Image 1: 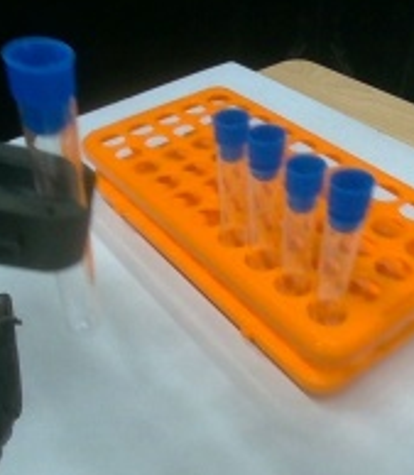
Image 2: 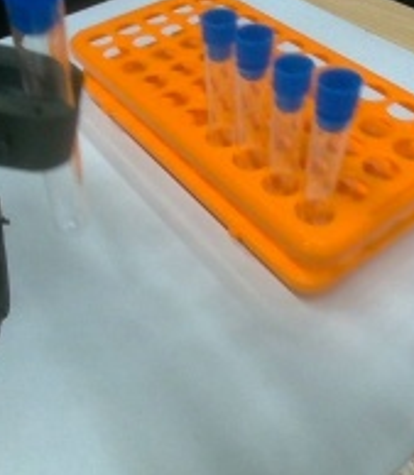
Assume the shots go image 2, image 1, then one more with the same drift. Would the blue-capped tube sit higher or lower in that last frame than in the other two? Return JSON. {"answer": "lower"}
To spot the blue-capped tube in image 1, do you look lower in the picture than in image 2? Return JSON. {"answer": "yes"}
